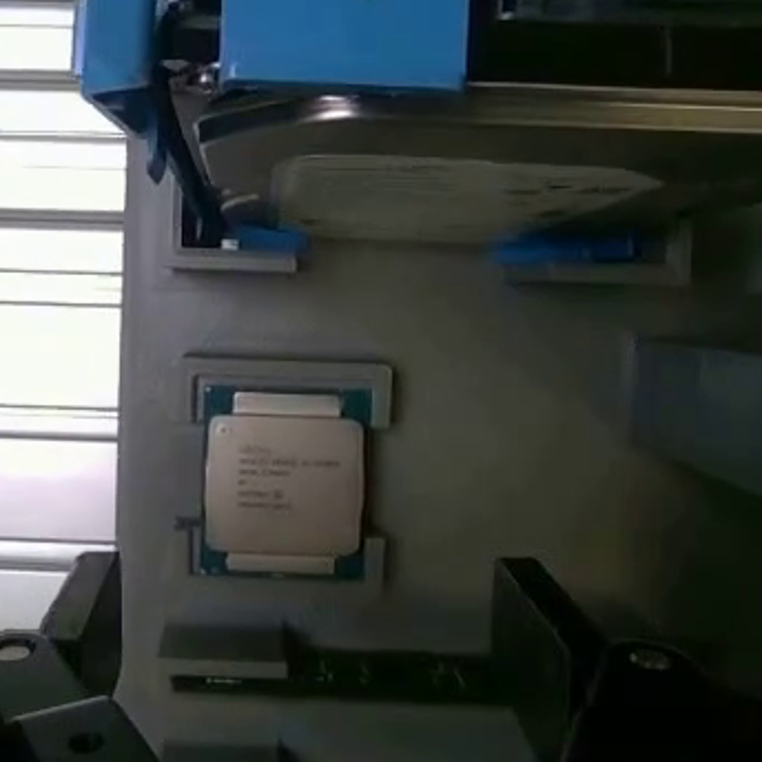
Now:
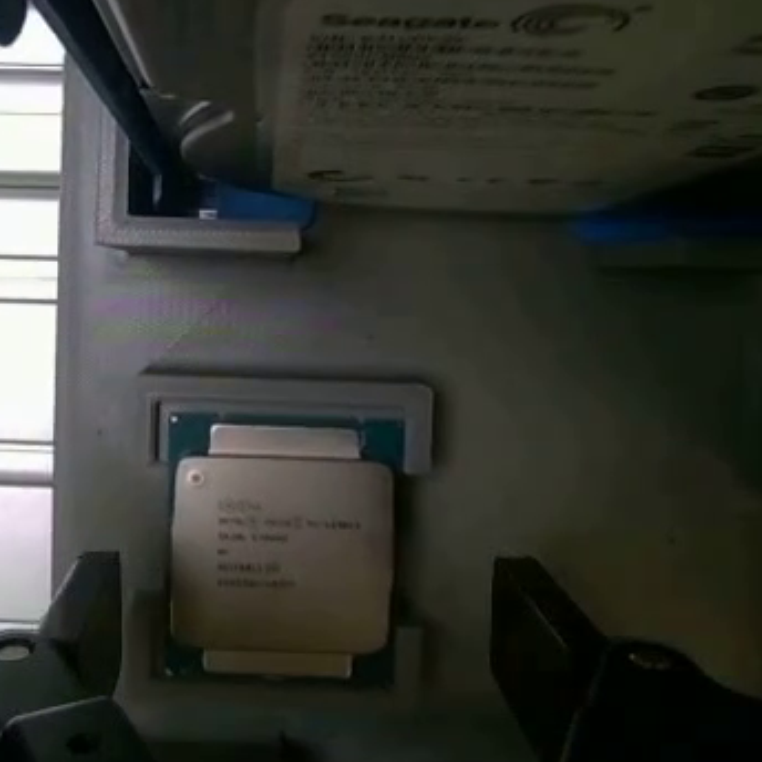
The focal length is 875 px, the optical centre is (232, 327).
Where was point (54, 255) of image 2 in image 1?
[119, 272]
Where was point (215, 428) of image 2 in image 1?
[237, 395]
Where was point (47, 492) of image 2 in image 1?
[112, 446]
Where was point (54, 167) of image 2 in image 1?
[119, 207]
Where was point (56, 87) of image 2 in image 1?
[119, 150]
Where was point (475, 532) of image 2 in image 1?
[423, 472]
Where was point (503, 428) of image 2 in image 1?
[443, 396]
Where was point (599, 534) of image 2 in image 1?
[513, 473]
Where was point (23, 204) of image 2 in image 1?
[96, 234]
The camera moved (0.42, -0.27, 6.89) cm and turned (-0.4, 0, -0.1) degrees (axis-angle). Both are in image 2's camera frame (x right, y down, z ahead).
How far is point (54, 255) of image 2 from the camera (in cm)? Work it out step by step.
Same point in image 1: (119, 272)
Lens distortion: small
Without the rotation = (119, 272) rotated by (0.4, 0, 0.1) degrees = (119, 266)
Disparity in x = 119 - 54 = 65 px
Pixels from centre = 119 - 232 = -113 px
Depth = (focal length × move right - pixels from centre × move ahead) / disparity = (875 × 0.42 - (-113) × 6.89) / 65 = (367.5 - (-778.57)) / 65 = 1146.07 / 65 = 17.6 cm
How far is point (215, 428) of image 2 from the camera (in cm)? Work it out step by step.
Same point in image 1: (237, 395)
Lens distortion: small
Without the rotation = (237, 395) rotated by (0.4, 0, 0.1) degrees = (237, 389)
Disparity in y = 389 - 428 = -39 px
Pixels from centre = 389 - 327 = 62 px
Depth = (focal length × move down - pixels from centre × move ahead) / disparity = (875 × (-0.27) - 62 × 6.89) / (-39) = (-236.25 - 427.18) / (-39) = -663.43 / (-39) = 17.0 cm
